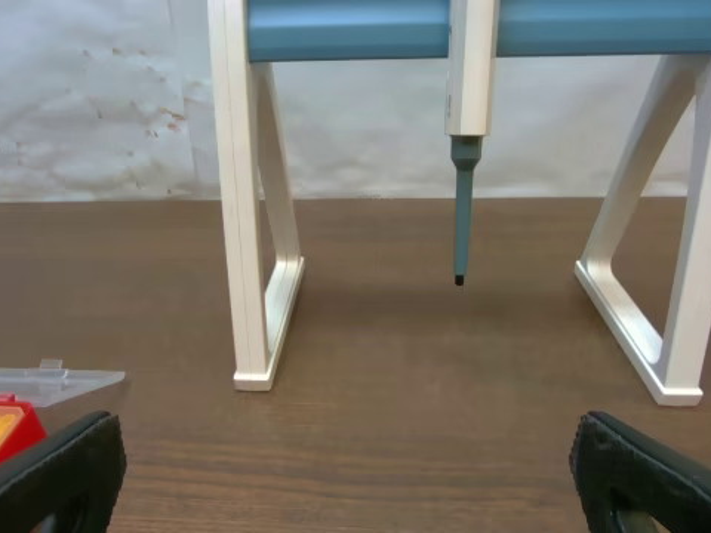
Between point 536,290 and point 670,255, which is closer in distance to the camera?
point 536,290

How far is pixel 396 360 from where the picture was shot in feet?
1.206

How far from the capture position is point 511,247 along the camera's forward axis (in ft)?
1.690

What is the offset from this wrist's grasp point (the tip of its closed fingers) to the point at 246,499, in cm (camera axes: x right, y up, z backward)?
(-6.0, -10.0, -17.0)

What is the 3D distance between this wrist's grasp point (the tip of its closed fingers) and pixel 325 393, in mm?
248

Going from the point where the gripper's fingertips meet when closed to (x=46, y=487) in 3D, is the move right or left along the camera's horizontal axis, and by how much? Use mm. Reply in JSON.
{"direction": "left", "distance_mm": 46}

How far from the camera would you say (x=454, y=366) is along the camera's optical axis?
362mm

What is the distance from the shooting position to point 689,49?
263 millimetres

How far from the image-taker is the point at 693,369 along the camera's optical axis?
0.315 meters

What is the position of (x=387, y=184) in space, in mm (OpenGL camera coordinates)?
(41, 106, -632)

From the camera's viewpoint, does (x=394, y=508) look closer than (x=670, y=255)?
Yes

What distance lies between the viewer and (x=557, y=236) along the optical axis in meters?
0.536

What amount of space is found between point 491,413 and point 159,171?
1.678 ft

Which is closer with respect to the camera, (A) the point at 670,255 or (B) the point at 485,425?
(B) the point at 485,425

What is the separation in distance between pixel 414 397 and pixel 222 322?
0.178 m

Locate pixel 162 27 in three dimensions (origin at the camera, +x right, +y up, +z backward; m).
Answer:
(-0.221, 0.273, -0.549)

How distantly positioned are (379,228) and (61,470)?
49.4cm

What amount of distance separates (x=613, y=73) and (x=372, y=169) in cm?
30.2

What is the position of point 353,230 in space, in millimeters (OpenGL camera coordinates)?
(-3, 42, -560)

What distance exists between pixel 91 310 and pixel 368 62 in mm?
398

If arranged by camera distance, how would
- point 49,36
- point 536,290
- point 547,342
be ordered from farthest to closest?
point 49,36, point 536,290, point 547,342

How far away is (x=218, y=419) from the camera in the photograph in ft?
1.053

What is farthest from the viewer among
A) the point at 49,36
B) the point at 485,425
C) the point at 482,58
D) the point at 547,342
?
the point at 49,36

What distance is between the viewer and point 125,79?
1.885ft

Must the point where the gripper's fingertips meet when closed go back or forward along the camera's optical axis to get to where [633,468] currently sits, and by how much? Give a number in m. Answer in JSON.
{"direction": "back", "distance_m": 0.019}

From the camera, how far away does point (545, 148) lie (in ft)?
1.995

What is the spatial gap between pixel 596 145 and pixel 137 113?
1.869 ft
